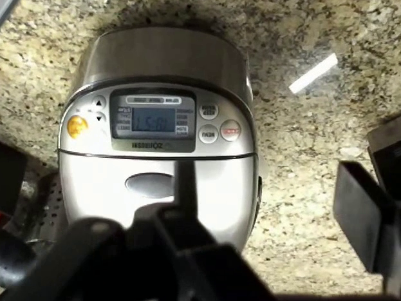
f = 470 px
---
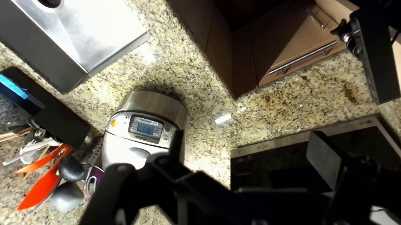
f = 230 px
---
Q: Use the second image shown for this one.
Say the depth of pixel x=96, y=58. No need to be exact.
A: 84 cm.
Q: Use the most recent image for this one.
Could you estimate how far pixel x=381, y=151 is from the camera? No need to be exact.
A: 61 cm.
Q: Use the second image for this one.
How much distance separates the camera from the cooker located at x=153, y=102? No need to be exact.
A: 63 cm.
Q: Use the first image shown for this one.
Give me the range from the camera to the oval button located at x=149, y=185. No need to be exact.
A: 48 cm.
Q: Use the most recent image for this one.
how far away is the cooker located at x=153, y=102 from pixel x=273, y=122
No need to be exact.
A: 40 cm.
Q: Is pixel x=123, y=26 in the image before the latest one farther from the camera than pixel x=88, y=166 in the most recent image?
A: No.
